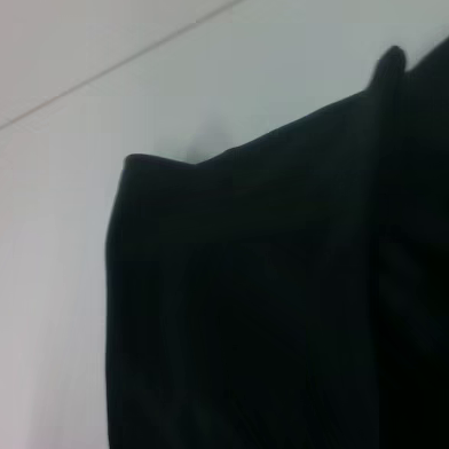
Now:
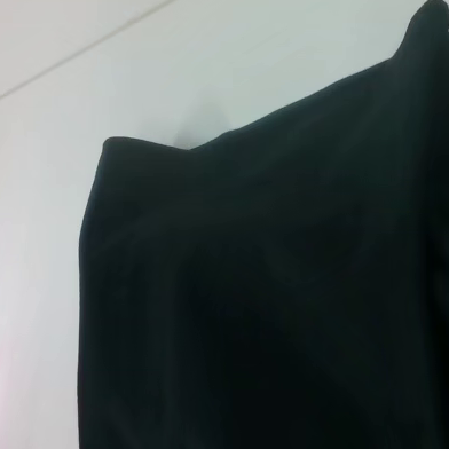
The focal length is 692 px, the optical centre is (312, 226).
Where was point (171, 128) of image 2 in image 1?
[183, 144]
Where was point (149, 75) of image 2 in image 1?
[164, 95]
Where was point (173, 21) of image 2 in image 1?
[184, 48]
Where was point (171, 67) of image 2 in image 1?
[182, 89]
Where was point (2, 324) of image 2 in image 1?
[37, 314]
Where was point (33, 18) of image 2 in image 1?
[60, 40]
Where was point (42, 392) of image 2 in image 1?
[74, 372]
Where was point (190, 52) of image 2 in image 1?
[199, 76]
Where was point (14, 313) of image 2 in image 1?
[47, 304]
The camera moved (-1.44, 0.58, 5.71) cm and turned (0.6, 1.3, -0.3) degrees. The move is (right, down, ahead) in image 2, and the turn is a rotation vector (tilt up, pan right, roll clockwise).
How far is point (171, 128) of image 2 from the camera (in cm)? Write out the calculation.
Same point in image 1: (183, 144)
Lens distortion: small
Without the rotation = (183, 144) rotated by (-0.6, -1.3, 0.3) degrees = (167, 150)
Parallax in y = 150 - 128 = 22 px
Pixels from centre = 150 - 226 = -76 px
Depth = (focal length · move down - pixels from centre · move ahead) / parallax = (692 · 0.58 - (-76) · 5.71) / 22 = (401.36 - (-433.96)) / 22 = 835.32 / 22 = 38.0 cm
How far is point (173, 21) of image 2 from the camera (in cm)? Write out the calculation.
Same point in image 1: (184, 48)
Lens distortion: small
Without the rotation = (184, 48) rotated by (-0.6, -1.3, 0.3) degrees = (169, 54)
Parallax in y = 54 - 21 = 33 px
Pixels from centre = 54 - 226 = -172 px
Depth = (focal length · move down - pixels from centre · move ahead) / parallax = (692 · 0.58 - (-172) · 5.71) / 33 = (401.36 - (-982.12)) / 33 = 1383.48 / 33 = 41.9 cm
